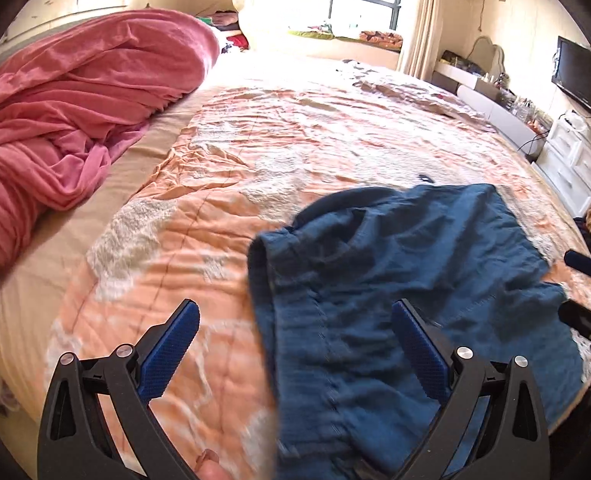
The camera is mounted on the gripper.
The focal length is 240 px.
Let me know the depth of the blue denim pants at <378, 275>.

Looks like 19.0 centimeters.

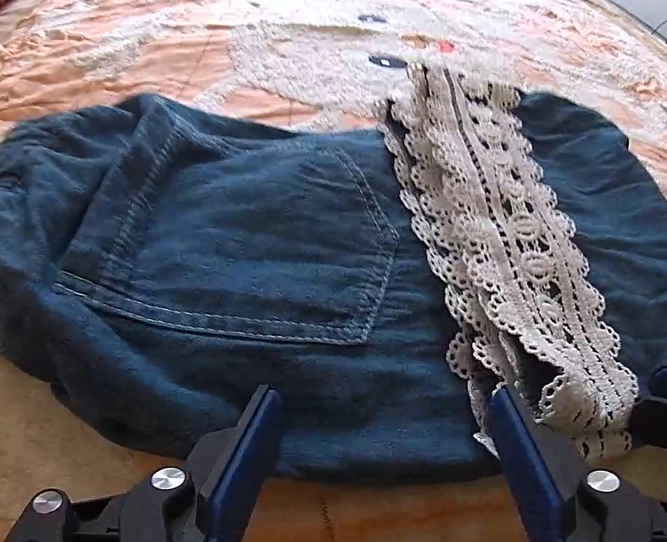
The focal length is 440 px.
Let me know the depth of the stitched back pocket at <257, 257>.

Looks like 14.6 centimeters.

